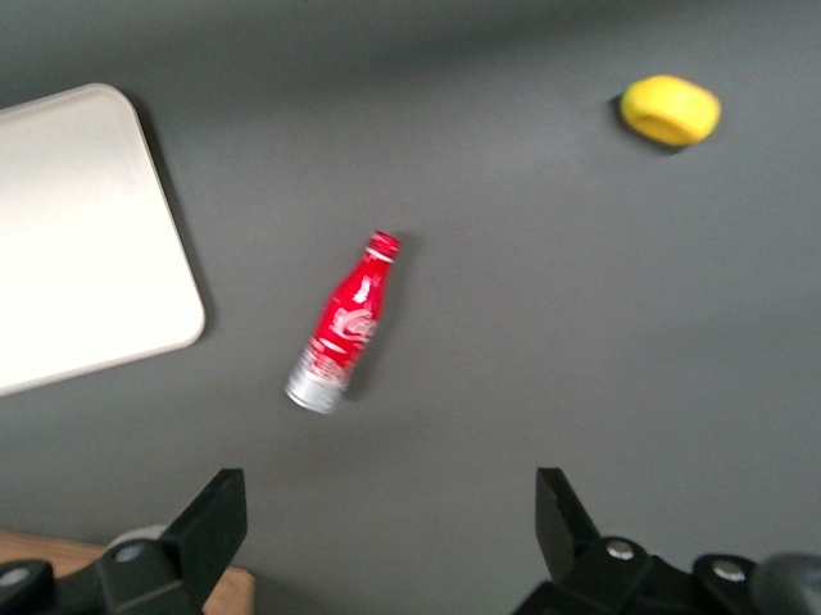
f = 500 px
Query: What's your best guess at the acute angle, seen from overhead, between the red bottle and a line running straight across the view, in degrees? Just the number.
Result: 61
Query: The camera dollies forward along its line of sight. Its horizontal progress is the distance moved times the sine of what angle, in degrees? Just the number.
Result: 9
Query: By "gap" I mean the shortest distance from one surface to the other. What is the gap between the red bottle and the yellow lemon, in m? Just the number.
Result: 0.239
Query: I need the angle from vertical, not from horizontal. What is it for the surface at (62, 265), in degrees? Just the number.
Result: 90
